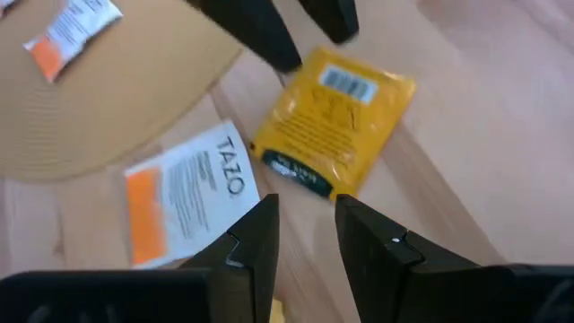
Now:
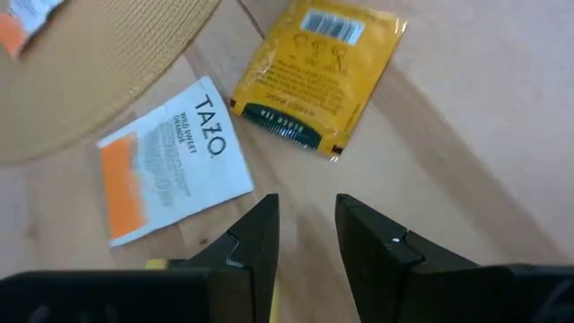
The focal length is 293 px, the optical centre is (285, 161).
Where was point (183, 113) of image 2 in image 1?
[205, 152]
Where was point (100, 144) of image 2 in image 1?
[126, 173]
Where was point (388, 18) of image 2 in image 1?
[400, 80]
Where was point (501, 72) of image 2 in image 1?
[501, 141]
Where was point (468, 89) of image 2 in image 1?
[470, 154]
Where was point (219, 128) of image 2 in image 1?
[239, 169]
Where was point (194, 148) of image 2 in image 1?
[215, 186]
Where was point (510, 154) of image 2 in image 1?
[504, 220]
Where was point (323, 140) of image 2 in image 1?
[333, 190]
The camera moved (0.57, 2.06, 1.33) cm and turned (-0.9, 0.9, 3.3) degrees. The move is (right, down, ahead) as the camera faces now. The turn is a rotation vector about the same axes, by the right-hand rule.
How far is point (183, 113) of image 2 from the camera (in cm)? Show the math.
Same point in image 1: (205, 152)
Lens distortion: small
Without the rotation = (205, 152) rotated by (0.9, -0.9, -3.3) degrees = (199, 152)
Shift in y = 152 - 113 = 39 px
Pixels from centre = 152 - 161 = -9 px
Depth = (focal length * move down - pixels from centre * move ahead) / shift = (293 * 2.06 - (-9) * 1.33) / 39 = (603.58 - (-11.97)) / 39 = 615.55 / 39 = 15.8 cm
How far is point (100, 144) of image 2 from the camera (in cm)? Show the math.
Same point in image 1: (126, 173)
Lens distortion: small
Without the rotation = (126, 173) rotated by (0.9, -0.9, -3.3) degrees = (121, 178)
Shift in y = 178 - 144 = 34 px
Pixels from centre = 178 - 161 = 17 px
Depth = (focal length * move down - pixels from centre * move ahead) / shift = (293 * 2.06 - 17 * 1.33) / 34 = (603.58 - 22.61) / 34 = 580.97 / 34 = 17.1 cm
